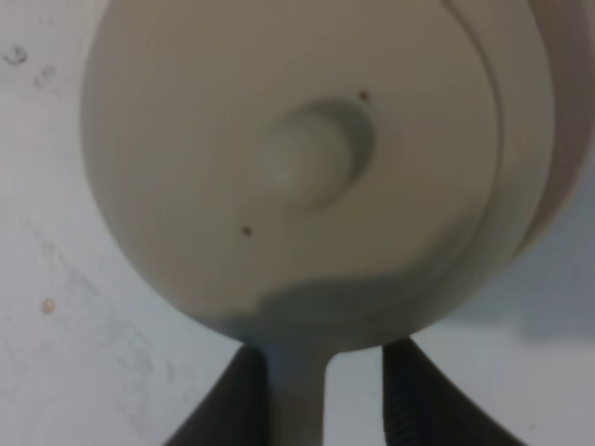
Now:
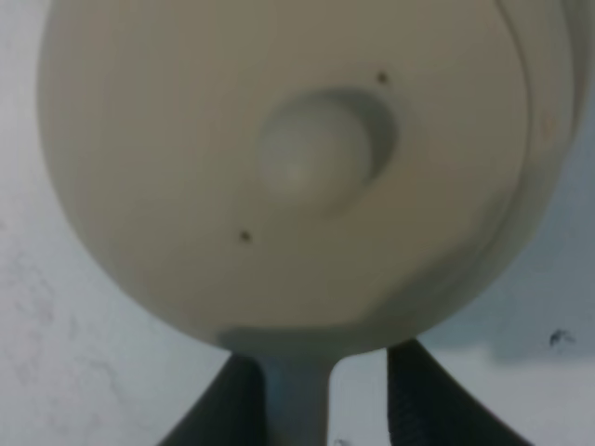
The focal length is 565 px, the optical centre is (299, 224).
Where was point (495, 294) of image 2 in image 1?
[559, 270]
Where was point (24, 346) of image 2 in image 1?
[134, 395]
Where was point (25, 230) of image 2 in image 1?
[117, 291]
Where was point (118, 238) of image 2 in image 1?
[162, 265]
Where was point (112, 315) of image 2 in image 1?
[201, 354]
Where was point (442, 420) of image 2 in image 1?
on the gripper
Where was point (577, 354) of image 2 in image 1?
out of view
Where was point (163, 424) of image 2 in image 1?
out of view
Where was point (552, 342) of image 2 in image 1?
out of view
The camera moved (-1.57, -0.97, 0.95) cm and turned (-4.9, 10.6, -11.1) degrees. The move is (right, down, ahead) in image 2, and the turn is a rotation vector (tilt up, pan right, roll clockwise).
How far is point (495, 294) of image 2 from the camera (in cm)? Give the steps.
In image 1: (559, 270)
Lens distortion: small
Corrected for the turn = (559, 270) rotated by (4.9, -10.6, 11.1) degrees = (432, 257)
Parallax in x = 432 - 495 = -63 px
Pixels from centre = 432 - 299 = 133 px
Depth = (focal length * move right - pixels from centre * move ahead) / parallax = (565 * (-1.57) - 133 * 0.95) / (-63) = (-887.05 - 126.35) / (-63) = -1013.4 / (-63) = 16.1 cm
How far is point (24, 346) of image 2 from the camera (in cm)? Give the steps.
In image 1: (134, 395)
Lens distortion: small
Corrected for the turn = (134, 395) rotated by (4.9, -10.6, 11.1) degrees = (-10, 308)
Parallax in y = 308 - 346 = -38 px
Pixels from centre = 308 - 224 = 84 px
Depth = (focal length * move down - pixels from centre * move ahead) / parallax = (565 * (-0.97) - 84 * 0.95) / (-38) = (-548.05 - 79.8) / (-38) = -627.85 / (-38) = 16.5 cm
